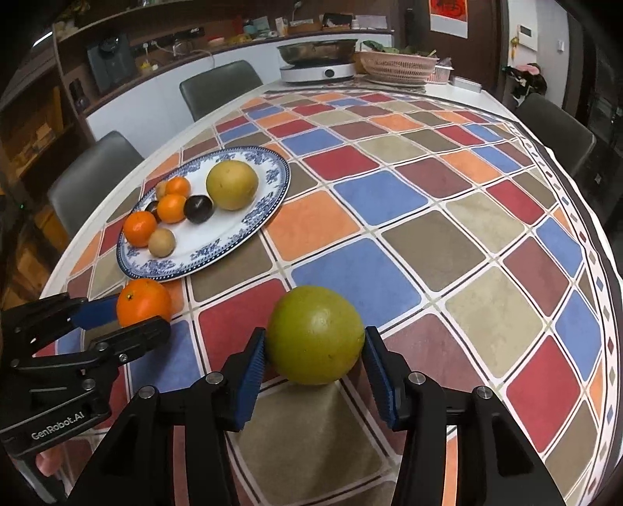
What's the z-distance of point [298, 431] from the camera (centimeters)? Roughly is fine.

11 cm.

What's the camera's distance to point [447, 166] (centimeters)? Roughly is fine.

23 cm.

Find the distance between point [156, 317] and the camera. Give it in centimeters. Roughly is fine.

11 cm.

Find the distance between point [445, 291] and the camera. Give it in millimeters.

146 mm.

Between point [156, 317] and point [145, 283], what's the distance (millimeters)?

24 mm.

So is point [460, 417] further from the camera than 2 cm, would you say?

Yes.

